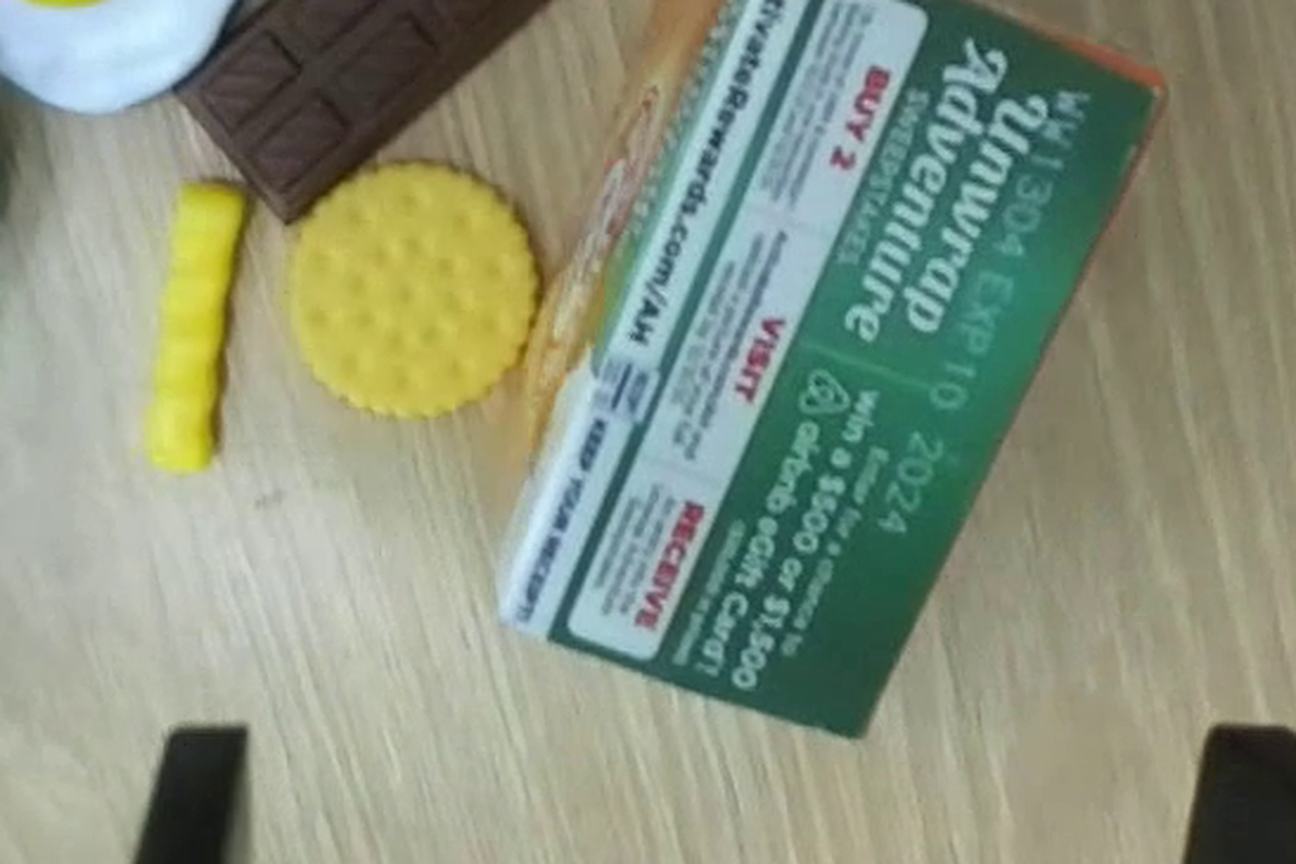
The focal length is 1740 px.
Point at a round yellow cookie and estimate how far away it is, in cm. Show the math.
Position in the image: (413, 254)
Opposite edges: (413, 164), (413, 417)
Apparent size = 417 − 164 = 253 px
True size ≈ 4.7 cm
Depth = focal length × true size ÷ apparent size = 1740 × 4.7 ÷ 253 = 32.3 cm
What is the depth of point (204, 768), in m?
0.145
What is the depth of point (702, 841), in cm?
36.0
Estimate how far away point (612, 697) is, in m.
0.350
